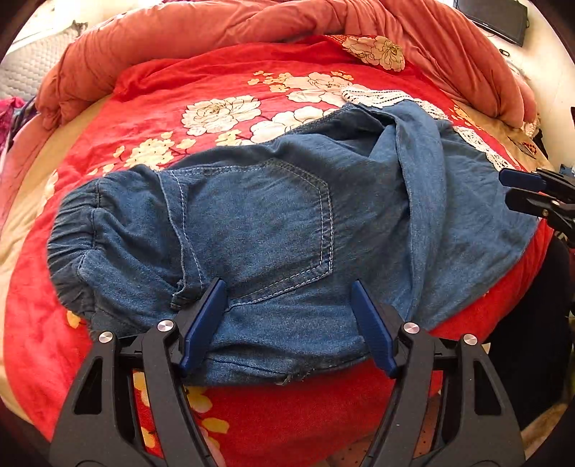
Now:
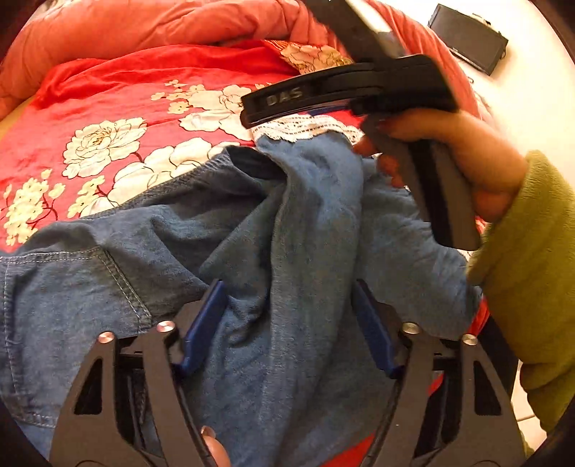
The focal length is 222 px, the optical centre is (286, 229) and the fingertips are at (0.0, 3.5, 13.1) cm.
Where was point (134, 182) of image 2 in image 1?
[272, 131]
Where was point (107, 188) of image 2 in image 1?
[248, 135]
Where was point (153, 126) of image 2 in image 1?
[265, 100]
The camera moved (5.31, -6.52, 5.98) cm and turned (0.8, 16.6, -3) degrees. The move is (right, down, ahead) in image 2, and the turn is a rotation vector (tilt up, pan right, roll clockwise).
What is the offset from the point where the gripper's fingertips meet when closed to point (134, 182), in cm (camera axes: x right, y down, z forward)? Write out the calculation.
Match in image 1: (272, 131)
Lens distortion: too large to triangulate
Estimated depth ≈ 14.9 cm
Right of the camera ≈ -12.6 cm
Down from the camera ≈ -3.8 cm
From the fingertips = (right, down, depth) − fingertips = (-12.6, -3.8, 14.9) − (0.0, 3.5, 13.1) = (-12.6, -7.3, 1.8) cm
Between the fingers? no
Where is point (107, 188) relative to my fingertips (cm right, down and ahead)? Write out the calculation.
Match in image 1: (248, 135)
Lens distortion: too large to triangulate
Estimated depth ≈ 13.8 cm
Right of the camera ≈ -14.9 cm
Down from the camera ≈ -3.4 cm
From the fingertips = (right, down, depth) − fingertips = (-14.9, -3.4, 13.8) − (0.0, 3.5, 13.1) = (-14.9, -6.9, 0.7) cm
Between the fingers? no
